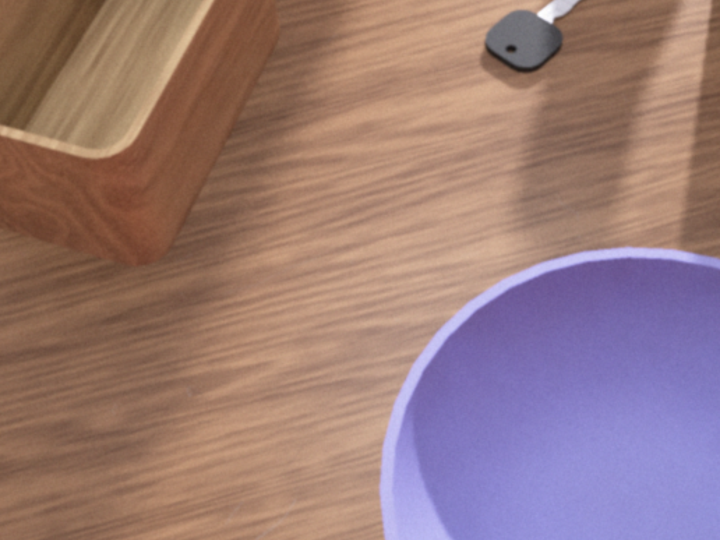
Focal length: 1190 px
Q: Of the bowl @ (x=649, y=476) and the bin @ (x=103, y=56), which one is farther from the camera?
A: The bin is further.
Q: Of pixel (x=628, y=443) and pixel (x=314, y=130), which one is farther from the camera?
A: Pixel (x=314, y=130) is further.
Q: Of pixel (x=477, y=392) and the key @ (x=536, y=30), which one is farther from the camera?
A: The key @ (x=536, y=30) is further.
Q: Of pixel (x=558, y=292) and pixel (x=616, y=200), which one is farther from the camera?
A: Pixel (x=616, y=200) is further.
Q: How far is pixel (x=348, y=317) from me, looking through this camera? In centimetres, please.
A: Depth: 37.2 centimetres.
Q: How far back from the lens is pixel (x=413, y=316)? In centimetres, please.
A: Depth: 37.1 centimetres.
